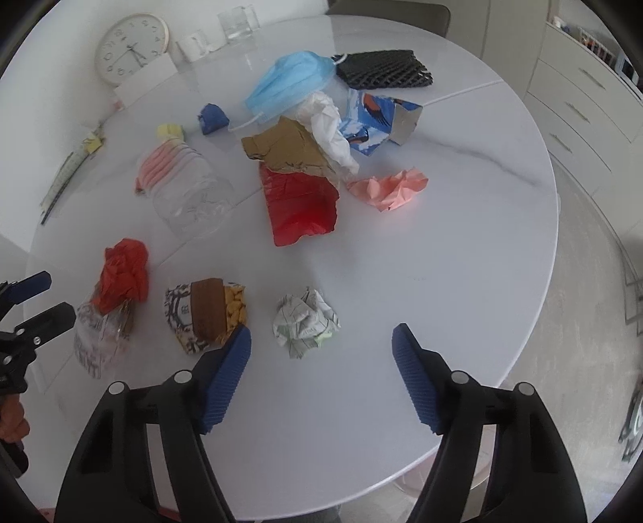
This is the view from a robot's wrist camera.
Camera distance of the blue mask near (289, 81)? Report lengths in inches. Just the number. 9
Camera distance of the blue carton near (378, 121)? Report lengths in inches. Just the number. 7
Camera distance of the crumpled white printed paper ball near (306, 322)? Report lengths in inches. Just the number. 5
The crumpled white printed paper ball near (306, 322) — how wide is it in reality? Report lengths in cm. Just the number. 4
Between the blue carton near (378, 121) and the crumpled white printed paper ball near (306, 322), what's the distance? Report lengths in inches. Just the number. 7
